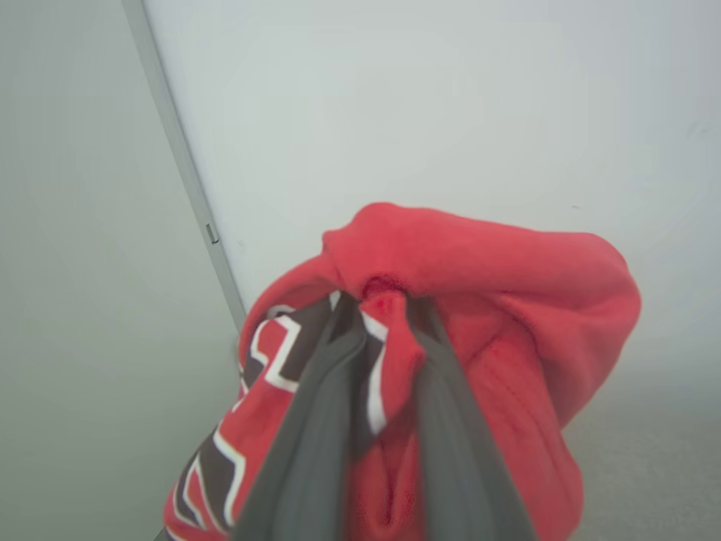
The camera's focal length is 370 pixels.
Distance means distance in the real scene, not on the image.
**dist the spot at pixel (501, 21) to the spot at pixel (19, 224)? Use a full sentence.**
The spot at pixel (501, 21) and the spot at pixel (19, 224) sit about 557 mm from each other.

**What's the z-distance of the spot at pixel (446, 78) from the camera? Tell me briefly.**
The depth of the spot at pixel (446, 78) is 421 mm.

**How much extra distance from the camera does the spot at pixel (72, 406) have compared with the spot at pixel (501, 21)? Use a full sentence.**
The front-to-back separation from the spot at pixel (501, 21) back to the spot at pixel (72, 406) is 100 mm.

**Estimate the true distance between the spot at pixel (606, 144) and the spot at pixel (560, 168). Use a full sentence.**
The spot at pixel (560, 168) lies at a distance from the spot at pixel (606, 144) of about 54 mm.

